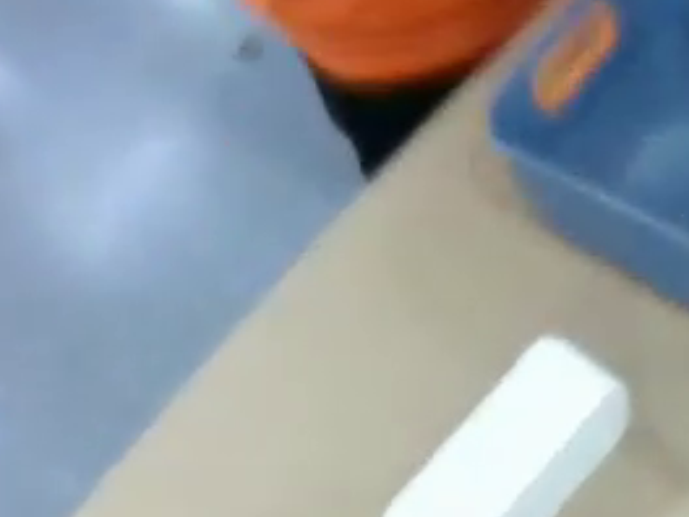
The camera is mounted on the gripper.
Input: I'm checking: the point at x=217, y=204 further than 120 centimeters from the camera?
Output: Yes
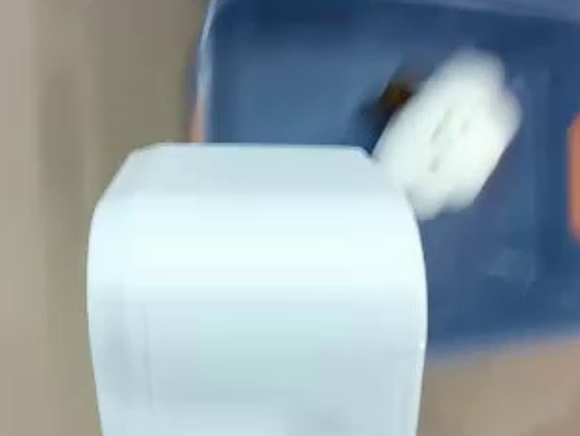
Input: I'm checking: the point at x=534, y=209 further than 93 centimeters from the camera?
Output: No
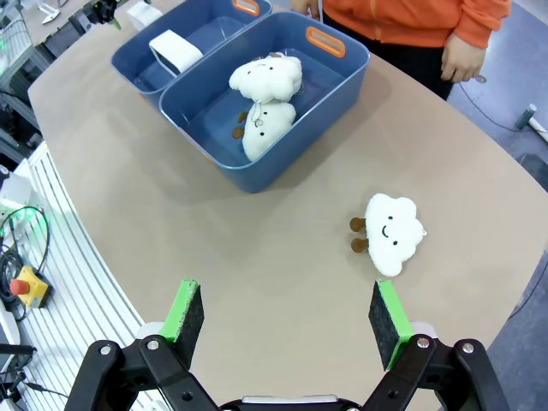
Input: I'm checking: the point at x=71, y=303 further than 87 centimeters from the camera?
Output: No
